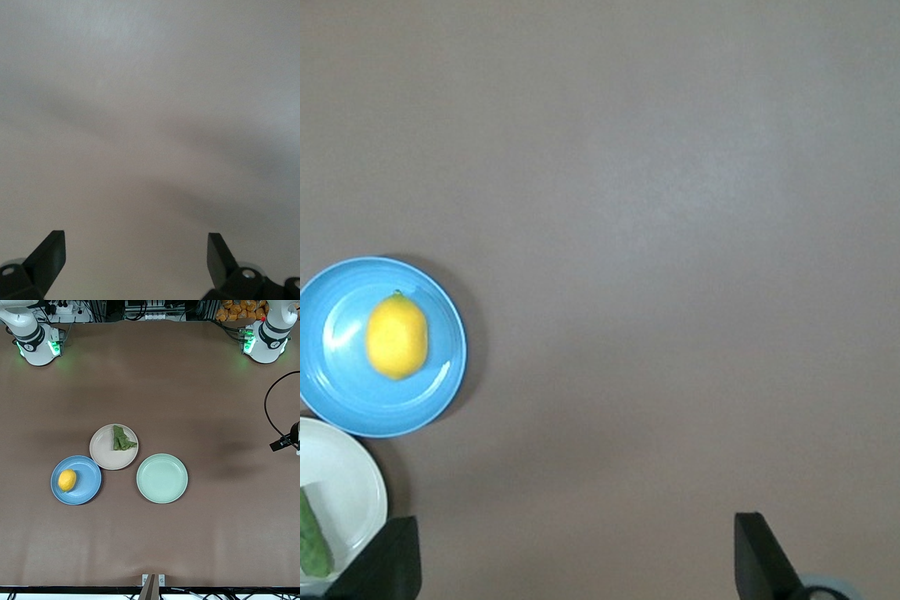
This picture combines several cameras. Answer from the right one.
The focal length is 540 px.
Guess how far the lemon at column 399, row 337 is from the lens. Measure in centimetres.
Roughly 54.0 centimetres.

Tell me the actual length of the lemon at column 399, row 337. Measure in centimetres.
9.1 centimetres end to end.

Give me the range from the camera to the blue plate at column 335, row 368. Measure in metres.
Close to 0.596 metres.

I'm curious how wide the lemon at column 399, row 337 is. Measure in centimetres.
It measures about 5.9 centimetres.

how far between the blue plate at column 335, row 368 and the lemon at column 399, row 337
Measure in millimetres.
Around 115 millimetres.

